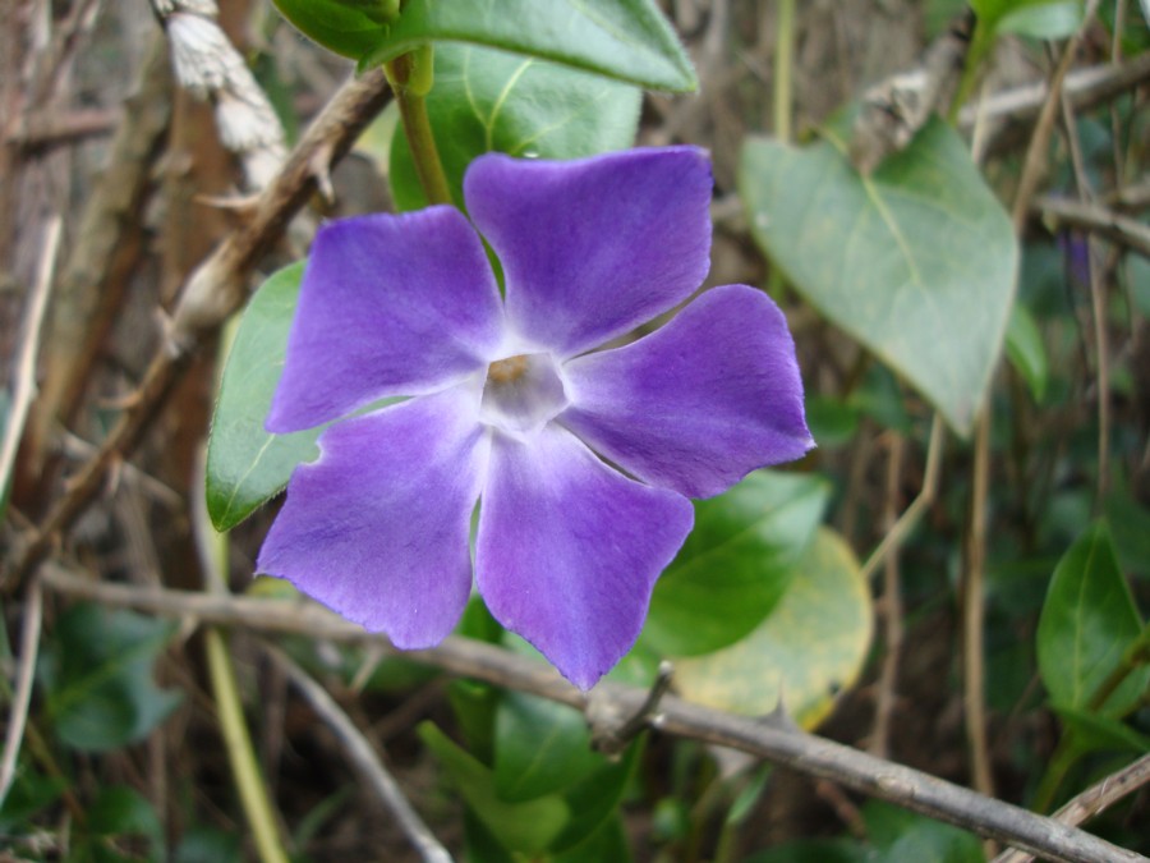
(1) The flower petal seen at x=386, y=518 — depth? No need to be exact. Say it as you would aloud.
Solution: Eleven centimetres
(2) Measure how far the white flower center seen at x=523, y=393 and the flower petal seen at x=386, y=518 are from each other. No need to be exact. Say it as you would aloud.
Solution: Two centimetres
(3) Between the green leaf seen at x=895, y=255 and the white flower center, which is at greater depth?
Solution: The green leaf
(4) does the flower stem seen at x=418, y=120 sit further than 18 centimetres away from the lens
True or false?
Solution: False
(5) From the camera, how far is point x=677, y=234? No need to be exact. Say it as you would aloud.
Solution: Ten centimetres
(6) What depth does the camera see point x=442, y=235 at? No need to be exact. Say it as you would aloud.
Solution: Ten centimetres
